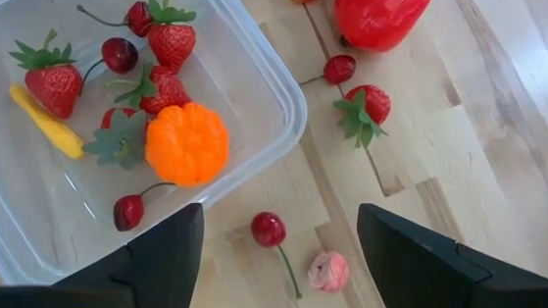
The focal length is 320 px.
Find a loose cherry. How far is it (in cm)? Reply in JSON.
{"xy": [266, 228], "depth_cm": 20.6}
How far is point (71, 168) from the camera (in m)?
0.221
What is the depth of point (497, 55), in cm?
25.3
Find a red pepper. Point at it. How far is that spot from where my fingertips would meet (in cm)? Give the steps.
Where the fingertips would meet: at (290, 217), depth: about 10.9 cm
Red pepper: at (383, 12), depth: about 20.2 cm
Ahead = object depth - fingertip depth = 20.2 - 10.9 = 9.3 cm
Right of the fingertips: about 6.9 cm
Down from the fingertips: about -11.5 cm
Distance = sqrt(ahead^2 + right^2 + down^2) = sqrt(9.3^2 + 6.9^2 + (-11.5)^2) = 16.3 cm
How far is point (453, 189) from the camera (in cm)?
23.8
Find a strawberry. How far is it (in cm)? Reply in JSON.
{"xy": [368, 108], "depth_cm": 21.3}
